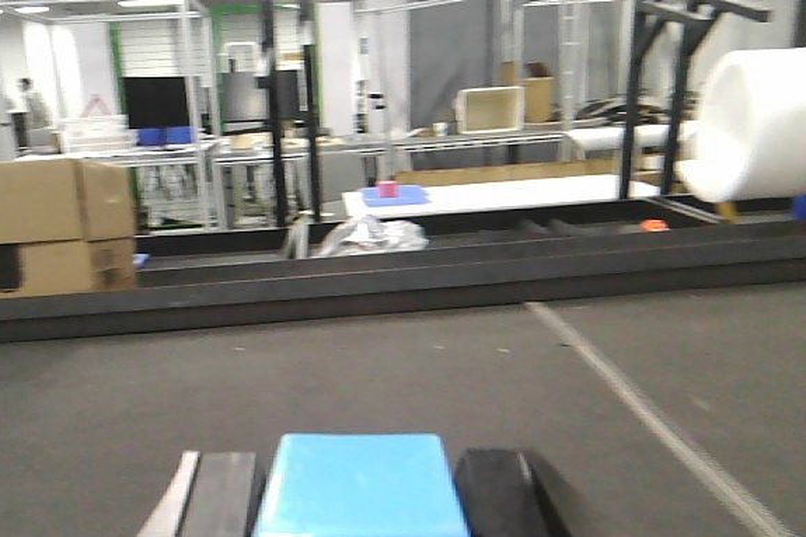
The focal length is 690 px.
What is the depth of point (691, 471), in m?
0.675
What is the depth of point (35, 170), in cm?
104.5
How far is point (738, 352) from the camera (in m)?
0.927
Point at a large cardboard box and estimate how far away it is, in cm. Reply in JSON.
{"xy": [16, 227], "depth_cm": 106.5}
